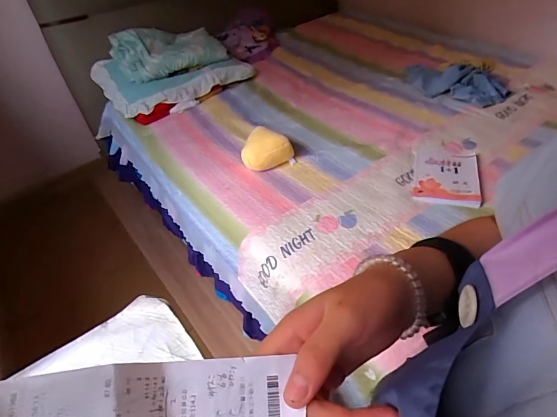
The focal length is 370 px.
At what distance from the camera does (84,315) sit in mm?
2047

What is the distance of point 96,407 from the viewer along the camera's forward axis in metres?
0.18

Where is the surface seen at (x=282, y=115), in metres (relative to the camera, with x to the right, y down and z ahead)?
(0.020, -0.441, 1.712)

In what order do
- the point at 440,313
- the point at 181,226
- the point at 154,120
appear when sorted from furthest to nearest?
the point at 154,120 → the point at 181,226 → the point at 440,313

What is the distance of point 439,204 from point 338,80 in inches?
39.90

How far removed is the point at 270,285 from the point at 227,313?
1.894 feet

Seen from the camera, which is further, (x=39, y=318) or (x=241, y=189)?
(x=39, y=318)

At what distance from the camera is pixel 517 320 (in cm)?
20.1

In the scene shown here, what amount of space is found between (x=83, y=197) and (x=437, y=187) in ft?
6.16

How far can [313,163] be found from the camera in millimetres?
1428

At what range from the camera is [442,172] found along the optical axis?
1.32 metres

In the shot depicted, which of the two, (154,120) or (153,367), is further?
(154,120)

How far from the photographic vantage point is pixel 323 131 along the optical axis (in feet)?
5.35

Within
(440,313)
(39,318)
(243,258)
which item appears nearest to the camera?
(440,313)

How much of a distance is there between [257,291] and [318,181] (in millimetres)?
442

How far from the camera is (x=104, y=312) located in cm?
207.8

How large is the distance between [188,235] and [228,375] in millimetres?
1353

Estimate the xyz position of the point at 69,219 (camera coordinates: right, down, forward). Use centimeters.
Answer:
(-118.4, 5.9, 209.0)

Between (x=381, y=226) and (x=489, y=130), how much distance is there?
81.8cm

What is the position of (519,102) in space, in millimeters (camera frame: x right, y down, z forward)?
(1135, -500, 1705)

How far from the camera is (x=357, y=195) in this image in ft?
4.09

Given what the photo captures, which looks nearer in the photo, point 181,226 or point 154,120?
point 181,226

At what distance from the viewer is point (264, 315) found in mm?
1191
